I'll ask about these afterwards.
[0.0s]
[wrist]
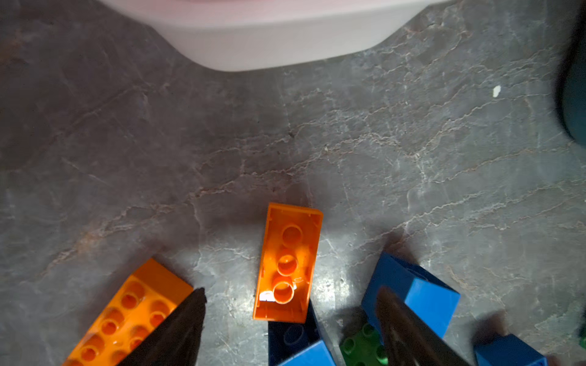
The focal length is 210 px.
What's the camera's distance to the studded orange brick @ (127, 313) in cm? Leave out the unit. 10.6
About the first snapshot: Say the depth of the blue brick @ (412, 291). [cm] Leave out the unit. 11.3
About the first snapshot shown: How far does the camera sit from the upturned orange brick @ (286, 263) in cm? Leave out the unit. 12.3
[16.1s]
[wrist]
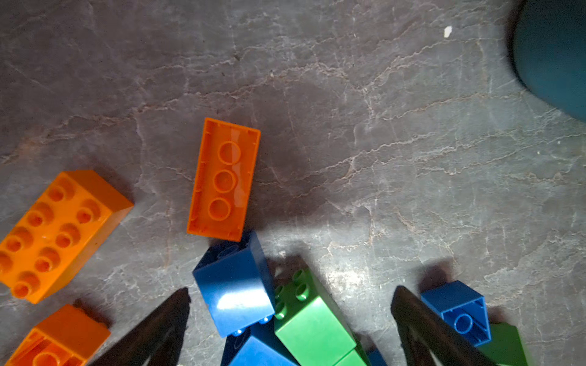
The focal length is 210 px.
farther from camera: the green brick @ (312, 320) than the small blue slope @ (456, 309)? Nope
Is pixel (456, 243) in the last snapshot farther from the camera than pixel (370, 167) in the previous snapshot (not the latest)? Yep
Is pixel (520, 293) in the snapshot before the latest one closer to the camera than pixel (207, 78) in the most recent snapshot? Nope
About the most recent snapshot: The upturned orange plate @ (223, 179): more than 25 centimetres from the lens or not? Nope
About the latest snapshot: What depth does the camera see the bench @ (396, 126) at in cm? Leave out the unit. 14.3
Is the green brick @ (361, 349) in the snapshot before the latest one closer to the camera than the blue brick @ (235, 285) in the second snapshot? Nope
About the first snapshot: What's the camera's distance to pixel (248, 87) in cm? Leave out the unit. 12.2
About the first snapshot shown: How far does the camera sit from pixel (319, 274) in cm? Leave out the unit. 13.8
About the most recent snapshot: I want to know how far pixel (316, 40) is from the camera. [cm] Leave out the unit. 13.3
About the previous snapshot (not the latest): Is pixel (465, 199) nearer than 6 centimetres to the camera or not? Nope
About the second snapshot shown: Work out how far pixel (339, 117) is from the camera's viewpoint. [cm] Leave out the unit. 13.9
